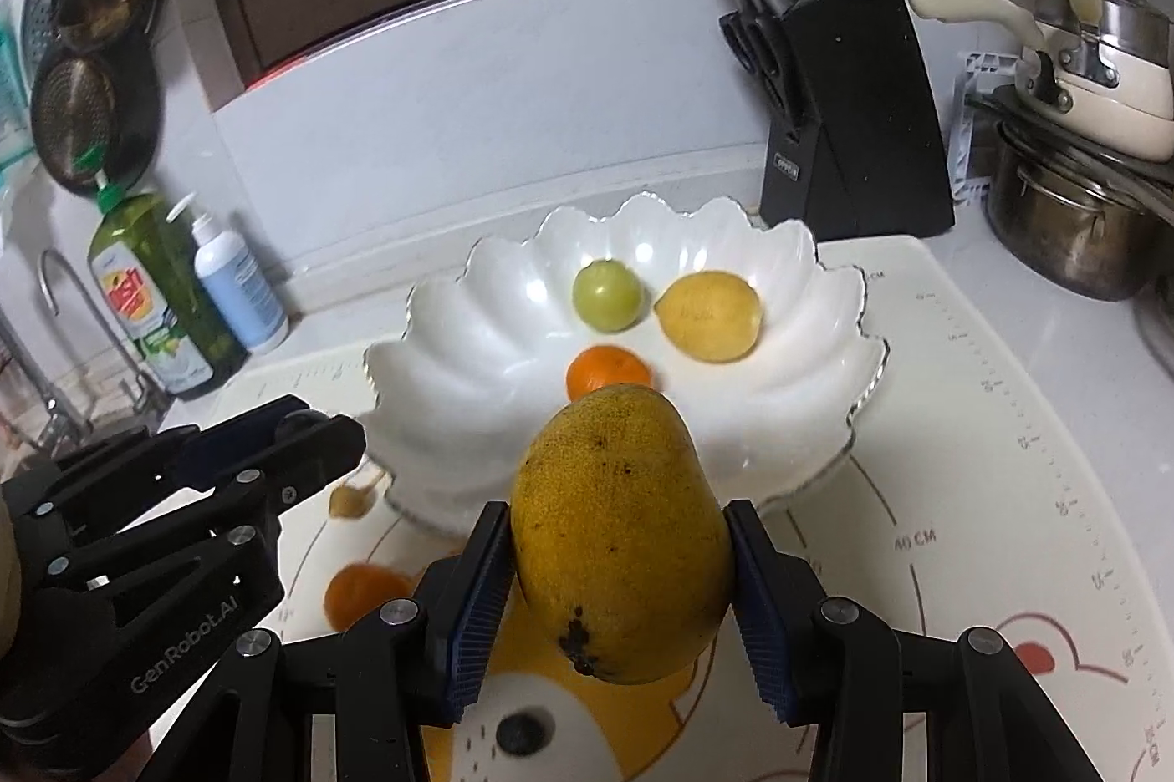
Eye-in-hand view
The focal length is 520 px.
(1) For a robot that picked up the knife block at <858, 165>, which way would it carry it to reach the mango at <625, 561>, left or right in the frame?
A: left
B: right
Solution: A
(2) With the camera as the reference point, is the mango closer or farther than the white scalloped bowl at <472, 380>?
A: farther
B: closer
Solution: B
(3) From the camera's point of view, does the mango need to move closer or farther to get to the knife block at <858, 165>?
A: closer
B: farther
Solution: B
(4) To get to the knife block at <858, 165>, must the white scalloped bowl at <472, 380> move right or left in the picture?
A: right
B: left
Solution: A
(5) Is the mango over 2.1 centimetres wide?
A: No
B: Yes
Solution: B
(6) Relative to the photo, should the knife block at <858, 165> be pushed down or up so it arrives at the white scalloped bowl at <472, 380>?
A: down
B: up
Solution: A
